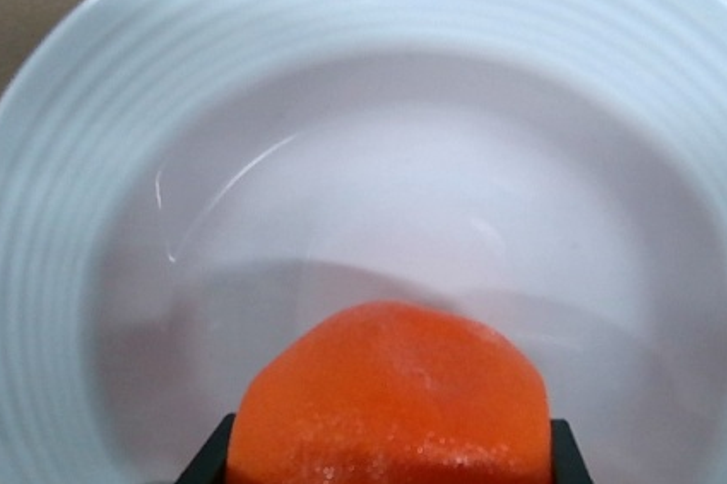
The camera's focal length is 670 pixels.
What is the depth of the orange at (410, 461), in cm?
12.5
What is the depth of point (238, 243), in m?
0.169
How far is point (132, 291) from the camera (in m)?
0.173
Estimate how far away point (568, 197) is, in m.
0.161
